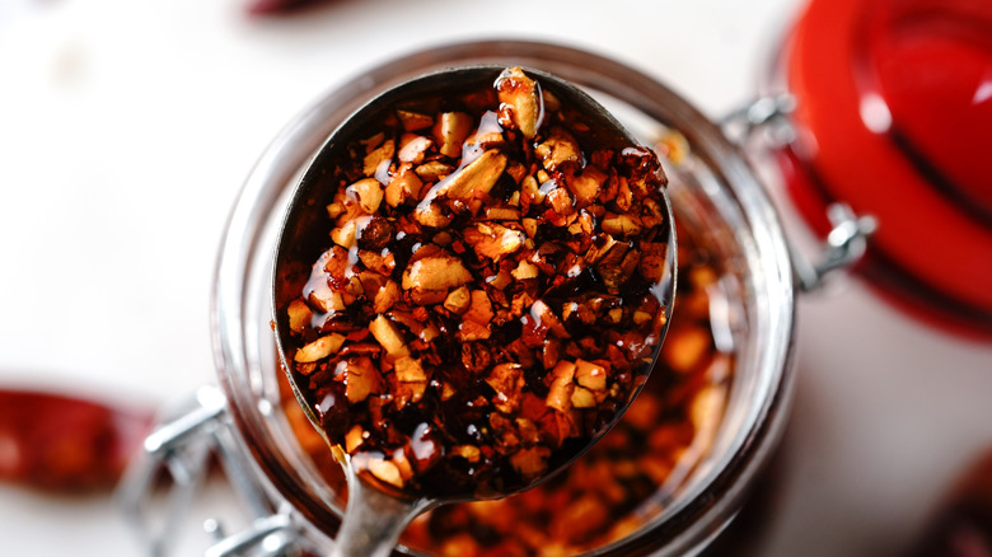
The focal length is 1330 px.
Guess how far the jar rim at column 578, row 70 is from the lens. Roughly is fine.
9 inches

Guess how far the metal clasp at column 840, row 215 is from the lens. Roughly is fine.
9 inches

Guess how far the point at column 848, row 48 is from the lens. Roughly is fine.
10 inches

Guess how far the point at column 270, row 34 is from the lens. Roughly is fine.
11 inches

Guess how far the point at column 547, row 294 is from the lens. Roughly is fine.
7 inches

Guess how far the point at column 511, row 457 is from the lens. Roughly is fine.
7 inches

